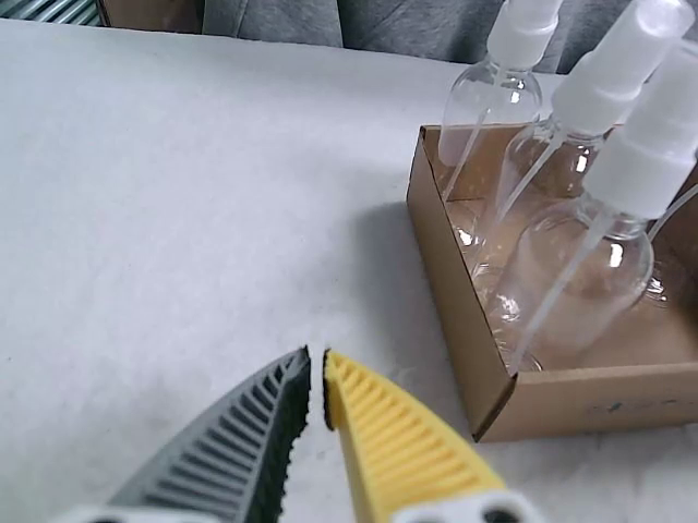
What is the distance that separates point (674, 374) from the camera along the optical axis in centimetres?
17.4

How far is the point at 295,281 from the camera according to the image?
0.838 feet

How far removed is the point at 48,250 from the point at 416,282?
193 millimetres

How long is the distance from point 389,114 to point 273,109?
3.32 inches

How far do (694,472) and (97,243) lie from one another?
11.85 inches

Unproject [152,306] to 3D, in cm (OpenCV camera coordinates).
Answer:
(-9.6, 2.1, 24.0)

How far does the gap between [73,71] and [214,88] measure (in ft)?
0.345

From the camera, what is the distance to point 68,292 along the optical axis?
9.53 inches

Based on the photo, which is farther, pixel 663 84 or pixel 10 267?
pixel 10 267

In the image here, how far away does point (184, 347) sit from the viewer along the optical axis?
0.743 feet

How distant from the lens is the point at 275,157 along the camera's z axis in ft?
1.047

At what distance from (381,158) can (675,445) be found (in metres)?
0.222

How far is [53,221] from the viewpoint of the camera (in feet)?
0.890

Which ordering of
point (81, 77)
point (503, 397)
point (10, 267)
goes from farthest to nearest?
point (81, 77) → point (10, 267) → point (503, 397)

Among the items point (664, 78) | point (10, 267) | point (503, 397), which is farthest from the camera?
point (10, 267)

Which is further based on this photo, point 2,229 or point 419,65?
point 419,65

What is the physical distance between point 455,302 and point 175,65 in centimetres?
29.4

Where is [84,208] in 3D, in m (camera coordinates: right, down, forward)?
(-0.150, -0.031, 0.279)

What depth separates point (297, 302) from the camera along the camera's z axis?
24.7 centimetres

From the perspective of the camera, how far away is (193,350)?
0.742ft

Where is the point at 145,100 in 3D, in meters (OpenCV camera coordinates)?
(-0.144, -0.115, 0.348)

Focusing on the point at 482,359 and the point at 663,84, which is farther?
the point at 482,359

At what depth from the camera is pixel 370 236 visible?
11.03 inches
